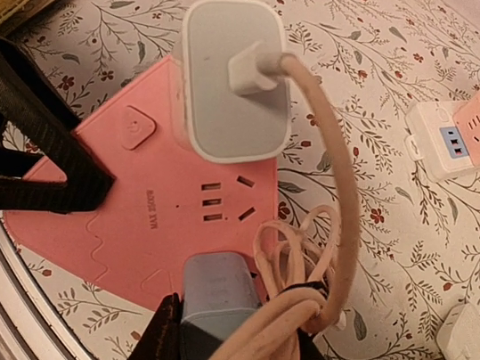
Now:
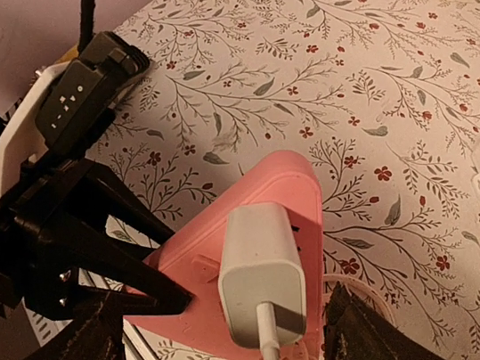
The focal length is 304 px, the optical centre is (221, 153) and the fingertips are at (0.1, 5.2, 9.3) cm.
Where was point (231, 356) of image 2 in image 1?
[154, 301]
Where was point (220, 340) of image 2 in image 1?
[139, 269]
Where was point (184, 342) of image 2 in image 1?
[92, 278]
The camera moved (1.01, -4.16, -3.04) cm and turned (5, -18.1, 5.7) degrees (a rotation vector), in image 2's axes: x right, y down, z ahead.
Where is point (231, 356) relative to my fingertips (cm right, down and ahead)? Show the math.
In image 1: (154, 301)
Lens distortion: too large to triangulate
Depth ~ 16.4 cm
Right of the camera ~ 0.7 cm
Down from the camera ~ 13.0 cm
Offset = (right, down, depth) - fingertips = (0.7, 13.0, 16.4) - (0.1, 5.2, 9.3) = (0.6, 7.8, 7.1) cm
Is that point where the fingertips would close? no
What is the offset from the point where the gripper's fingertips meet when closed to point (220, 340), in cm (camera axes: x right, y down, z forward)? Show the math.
In image 1: (139, 269)
Lens distortion: too large to triangulate
Depth ~ 15.4 cm
Right of the camera ~ -0.1 cm
Down from the camera ~ 10.9 cm
Offset = (right, down, depth) - fingertips = (-0.1, 10.9, 15.4) - (0.1, 5.2, 9.3) = (-0.2, 5.7, 6.1) cm
Is that point where the fingertips would close? no
